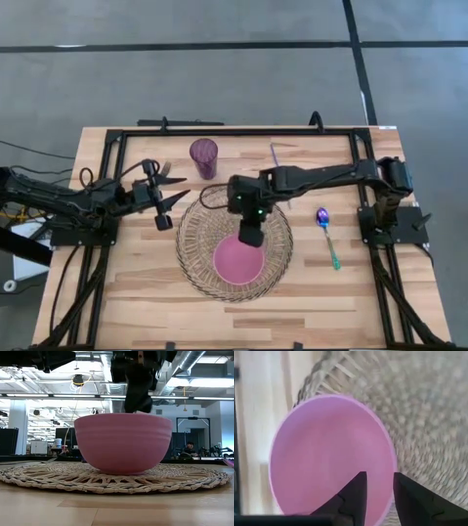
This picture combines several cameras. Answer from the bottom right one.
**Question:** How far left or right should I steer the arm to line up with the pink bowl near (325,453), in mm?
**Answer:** Maybe 62mm left.

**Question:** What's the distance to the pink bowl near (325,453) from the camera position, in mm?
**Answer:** Close to 233mm.

